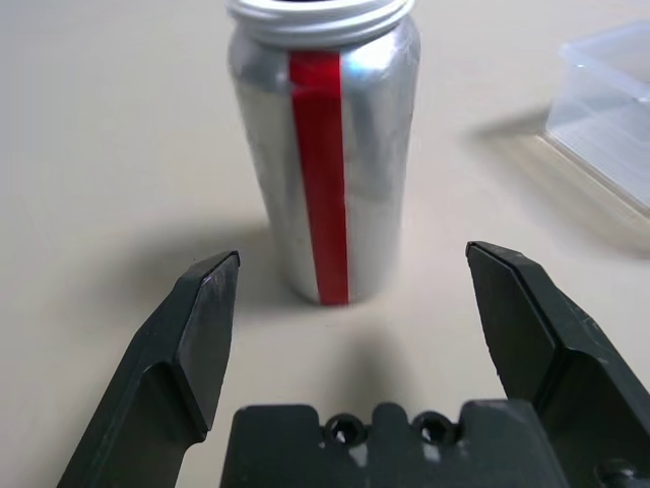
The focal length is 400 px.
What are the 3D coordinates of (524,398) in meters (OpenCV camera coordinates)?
(0.044, 0.034, 0.089)

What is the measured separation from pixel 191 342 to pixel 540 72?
31.1 cm

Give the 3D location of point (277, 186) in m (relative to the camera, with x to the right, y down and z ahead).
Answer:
(-0.015, -0.019, 0.126)

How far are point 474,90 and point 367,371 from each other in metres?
0.219

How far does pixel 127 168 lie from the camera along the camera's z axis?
0.789 feet

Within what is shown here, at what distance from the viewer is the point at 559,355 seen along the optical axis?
3.03 inches

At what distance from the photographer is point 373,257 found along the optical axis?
0.154 meters

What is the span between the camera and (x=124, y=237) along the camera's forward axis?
0.668 ft

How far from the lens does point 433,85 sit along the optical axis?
0.931 feet

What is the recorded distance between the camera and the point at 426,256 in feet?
0.602

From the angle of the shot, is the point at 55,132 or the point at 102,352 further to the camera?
the point at 55,132

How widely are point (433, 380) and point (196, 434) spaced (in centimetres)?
8.9

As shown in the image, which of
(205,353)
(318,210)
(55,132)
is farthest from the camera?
(55,132)

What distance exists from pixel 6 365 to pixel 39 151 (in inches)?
6.23

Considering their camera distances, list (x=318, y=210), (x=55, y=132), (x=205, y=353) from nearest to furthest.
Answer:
(x=205, y=353)
(x=318, y=210)
(x=55, y=132)

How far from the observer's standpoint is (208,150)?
246 millimetres

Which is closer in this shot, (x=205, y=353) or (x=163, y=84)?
(x=205, y=353)

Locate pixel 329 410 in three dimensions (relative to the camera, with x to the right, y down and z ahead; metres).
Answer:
(0.002, 0.058, 0.142)

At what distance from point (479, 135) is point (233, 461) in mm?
234

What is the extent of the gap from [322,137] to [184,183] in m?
0.146

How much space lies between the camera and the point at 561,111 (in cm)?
24.0

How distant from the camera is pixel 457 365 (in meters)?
0.150

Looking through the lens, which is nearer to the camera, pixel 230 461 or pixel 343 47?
pixel 230 461
